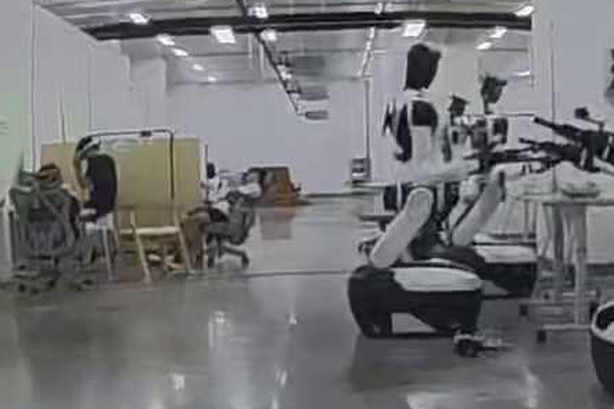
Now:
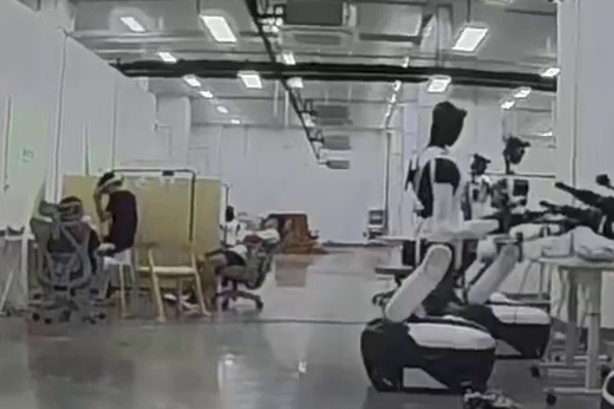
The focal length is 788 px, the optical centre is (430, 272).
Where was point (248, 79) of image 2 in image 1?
[221, 35]
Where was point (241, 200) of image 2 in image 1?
[221, 156]
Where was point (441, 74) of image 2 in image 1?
[415, 18]
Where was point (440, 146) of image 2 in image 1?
[416, 89]
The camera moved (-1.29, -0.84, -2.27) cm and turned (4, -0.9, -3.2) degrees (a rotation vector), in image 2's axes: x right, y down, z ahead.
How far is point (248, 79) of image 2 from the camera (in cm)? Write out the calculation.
Same point in image 1: (221, 35)
Lens distortion: too large to triangulate
Depth by eye ≈ 860.0 cm
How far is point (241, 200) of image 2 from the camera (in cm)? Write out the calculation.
Same point in image 1: (221, 156)
Lens distortion: too large to triangulate
Depth by eye ≈ 848.5 cm
